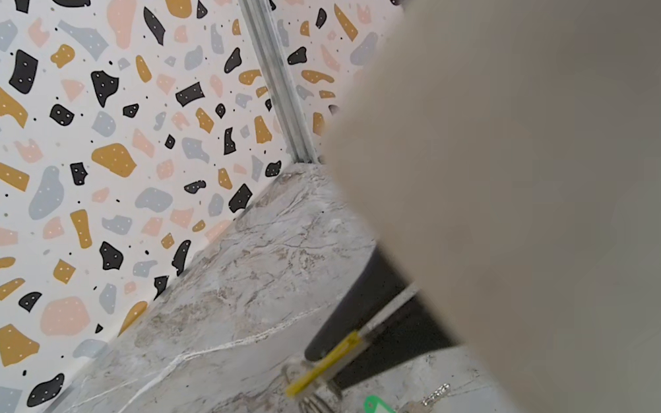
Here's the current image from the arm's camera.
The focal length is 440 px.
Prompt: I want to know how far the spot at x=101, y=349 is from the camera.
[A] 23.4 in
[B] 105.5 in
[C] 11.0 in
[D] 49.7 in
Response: [A]

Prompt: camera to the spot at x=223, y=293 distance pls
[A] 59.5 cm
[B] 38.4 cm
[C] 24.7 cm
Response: [A]

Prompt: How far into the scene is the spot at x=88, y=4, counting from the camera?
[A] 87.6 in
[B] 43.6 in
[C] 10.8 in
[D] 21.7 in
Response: [D]

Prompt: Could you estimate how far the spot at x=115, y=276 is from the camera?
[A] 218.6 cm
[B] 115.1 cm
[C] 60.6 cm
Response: [C]

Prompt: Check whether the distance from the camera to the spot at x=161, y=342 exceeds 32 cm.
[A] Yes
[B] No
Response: [A]

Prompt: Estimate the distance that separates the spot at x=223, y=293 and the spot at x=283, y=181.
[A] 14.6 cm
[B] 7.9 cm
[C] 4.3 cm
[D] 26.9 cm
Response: [D]

